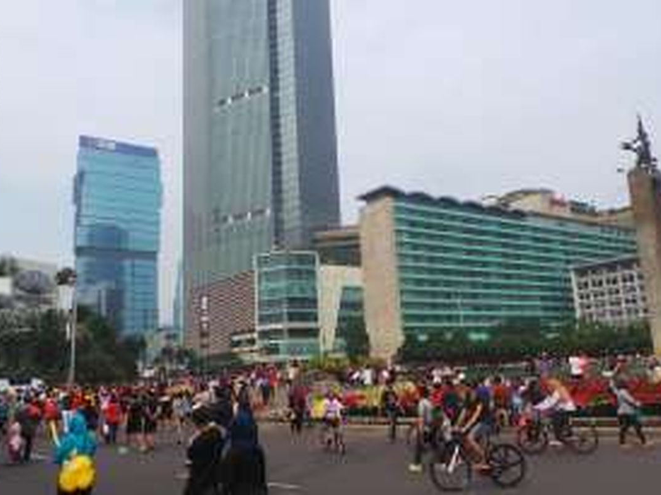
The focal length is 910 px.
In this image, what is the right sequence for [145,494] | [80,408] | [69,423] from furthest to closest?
[80,408], [145,494], [69,423]

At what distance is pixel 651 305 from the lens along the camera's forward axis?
134 feet

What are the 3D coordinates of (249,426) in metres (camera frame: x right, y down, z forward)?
(-1.04, 2.30, 11.65)

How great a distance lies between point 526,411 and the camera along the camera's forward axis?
901 inches

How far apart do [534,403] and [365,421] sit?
1378 cm

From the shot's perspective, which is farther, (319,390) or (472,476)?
(319,390)

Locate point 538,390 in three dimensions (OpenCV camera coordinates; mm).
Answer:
(5137, 3540, 22421)

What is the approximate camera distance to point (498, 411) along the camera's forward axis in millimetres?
26951

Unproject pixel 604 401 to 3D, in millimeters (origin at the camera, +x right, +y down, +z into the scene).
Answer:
(8570, 4808, 28378)

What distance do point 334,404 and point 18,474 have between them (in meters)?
8.50

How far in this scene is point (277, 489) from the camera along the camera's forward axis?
17.8 m

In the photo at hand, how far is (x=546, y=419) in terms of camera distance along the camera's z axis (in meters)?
21.8

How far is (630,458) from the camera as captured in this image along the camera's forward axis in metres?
19.5

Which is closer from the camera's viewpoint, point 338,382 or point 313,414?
point 313,414

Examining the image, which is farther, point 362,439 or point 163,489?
point 362,439

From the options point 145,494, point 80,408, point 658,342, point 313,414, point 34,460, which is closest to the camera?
point 145,494

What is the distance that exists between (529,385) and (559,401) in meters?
2.69

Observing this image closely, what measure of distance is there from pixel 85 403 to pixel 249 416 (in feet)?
62.2

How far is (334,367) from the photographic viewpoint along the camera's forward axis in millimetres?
72565

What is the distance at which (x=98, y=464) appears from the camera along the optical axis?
23.9 m

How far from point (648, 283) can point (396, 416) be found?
17.2 metres

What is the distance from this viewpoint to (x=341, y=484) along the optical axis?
59.3 feet

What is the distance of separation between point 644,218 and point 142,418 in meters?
24.5
